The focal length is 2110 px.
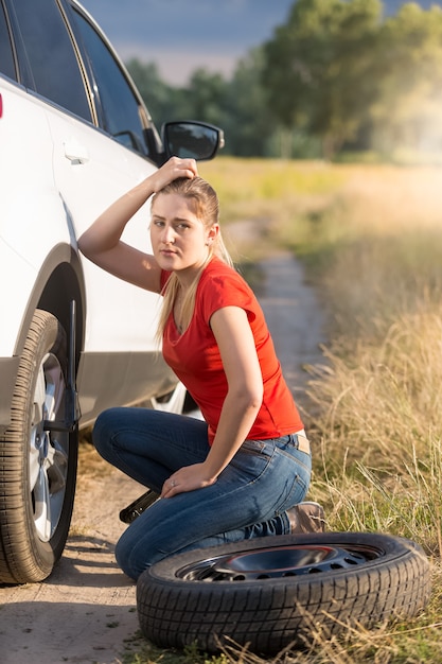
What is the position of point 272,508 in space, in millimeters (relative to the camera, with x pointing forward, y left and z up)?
(6915, -170, -577)

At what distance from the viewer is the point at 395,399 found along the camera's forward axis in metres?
9.73

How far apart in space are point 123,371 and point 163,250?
171cm

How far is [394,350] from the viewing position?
12.7 metres

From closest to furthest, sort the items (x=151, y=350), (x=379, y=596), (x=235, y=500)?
(x=379, y=596) < (x=235, y=500) < (x=151, y=350)

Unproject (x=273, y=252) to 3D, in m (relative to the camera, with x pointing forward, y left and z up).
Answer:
(34.56, -0.87, 1.29)

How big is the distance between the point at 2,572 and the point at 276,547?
0.88m

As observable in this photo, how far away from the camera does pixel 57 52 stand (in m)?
8.06

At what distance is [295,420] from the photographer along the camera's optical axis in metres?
7.14

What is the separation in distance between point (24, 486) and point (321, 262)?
2272cm

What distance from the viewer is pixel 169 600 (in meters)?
5.66

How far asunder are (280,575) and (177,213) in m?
1.33

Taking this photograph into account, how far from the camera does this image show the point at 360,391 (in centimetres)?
987

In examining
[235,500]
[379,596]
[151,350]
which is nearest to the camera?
[379,596]

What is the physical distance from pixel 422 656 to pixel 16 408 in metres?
1.47

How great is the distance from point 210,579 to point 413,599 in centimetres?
66

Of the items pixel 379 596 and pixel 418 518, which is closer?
pixel 379 596

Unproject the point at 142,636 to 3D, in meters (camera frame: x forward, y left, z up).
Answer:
(6.08, 0.23, -0.88)

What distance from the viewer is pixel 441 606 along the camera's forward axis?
6.07 metres

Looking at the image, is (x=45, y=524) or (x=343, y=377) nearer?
(x=45, y=524)

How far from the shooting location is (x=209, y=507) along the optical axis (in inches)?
263

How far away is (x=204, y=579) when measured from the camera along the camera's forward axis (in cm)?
611
